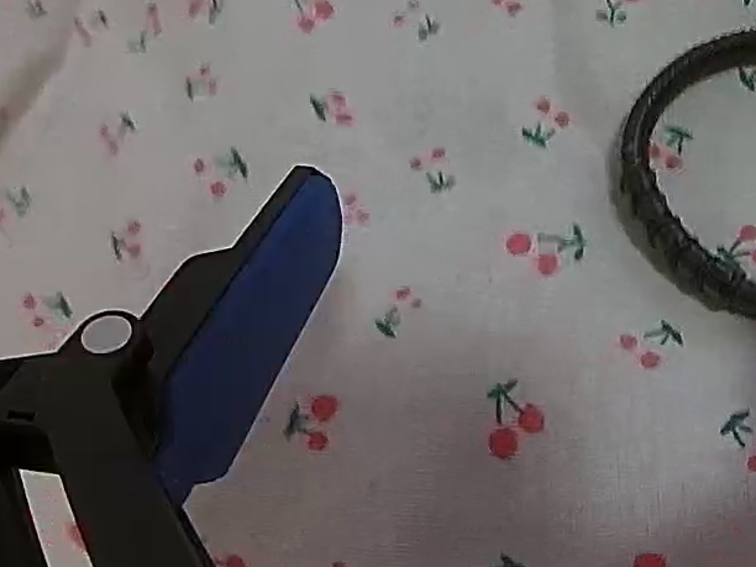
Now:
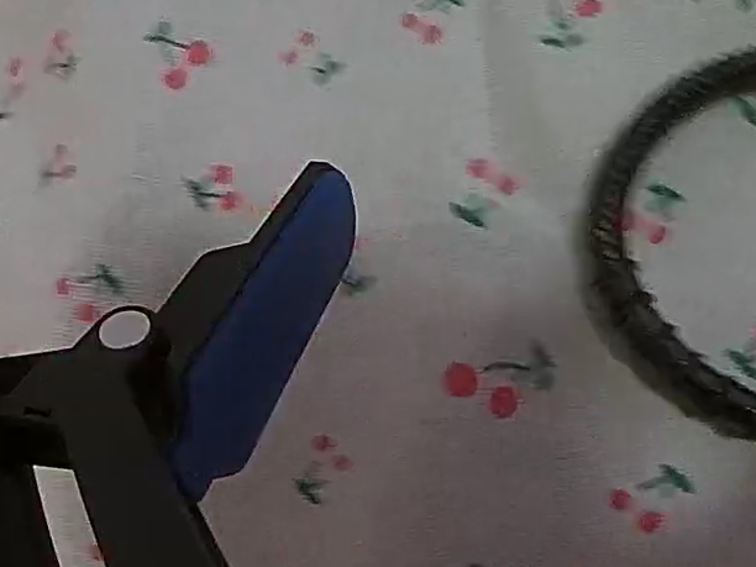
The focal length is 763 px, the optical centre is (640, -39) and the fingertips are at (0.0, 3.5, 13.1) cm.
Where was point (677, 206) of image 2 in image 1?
[687, 142]
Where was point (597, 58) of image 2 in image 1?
[636, 31]
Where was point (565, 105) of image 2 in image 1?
[609, 64]
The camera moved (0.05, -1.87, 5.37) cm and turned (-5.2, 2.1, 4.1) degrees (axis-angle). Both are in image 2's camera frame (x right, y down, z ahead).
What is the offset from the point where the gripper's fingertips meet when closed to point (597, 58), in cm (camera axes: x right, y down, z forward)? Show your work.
Same point in image 1: (636, 31)
Lens distortion: small
Corrected for the turn = (636, 31) rotated by (5.2, -2.1, -4.1) degrees = (611, -37)
Shift in y = -37 - 58 = -95 px
Pixels from centre = -37 - (-39) = 2 px
Depth = (focal length × move down - pixels from centre × move ahead) / shift = (763 × (-1.87) - 2 × 5.37) / (-95) = (-1426.81 - 10.74) / (-95) = -1437.55 / (-95) = 15.1 cm
Right of the camera = (x - centre x) × depth / focal length = (597 - 640) × 15.1 / 763 = -0.9 cm
Down from the camera = (y - centre y) × depth / focal length = (58 - (-39)) × 15.1 / 763 = 1.9 cm
From the fingertips = (right, down, depth) - fingertips = (-0.9, 1.9, 15.1) - (0.0, 3.5, 13.1) = (-0.9, -1.6, 2.0) cm
Is that point where the fingertips would close? no
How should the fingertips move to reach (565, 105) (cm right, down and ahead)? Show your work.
Same point in image 1: (609, 64)
Lens distortion: small
Corrected for the turn = (609, 64) rotated by (5.2, -2.1, -4.1) degrees = (586, -3)
Shift in y = -3 - 105 = -108 px
Pixels from centre = -3 - (-39) = 36 px
Depth = (focal length × move down - pixels from centre × move ahead) / shift = (763 × (-1.87) - 36 × 5.37) / (-108) = (-1426.81 - 193.32) / (-108) = -1620.13 / (-108) = 15.0 cm
Right of the camera = (x - centre x) × depth / focal length = (565 - 640) × 15.0 / 763 = -1.5 cm
Down from the camera = (y - centre y) × depth / focal length = (105 - (-39)) × 15.0 / 763 = 2.8 cm
From the fingertips = (right, down, depth) - fingertips = (-1.5, 2.8, 15.0) - (0.0, 3.5, 13.1) = (-1.5, -0.7, 1.9) cm
Is that point where the fingertips would close? no
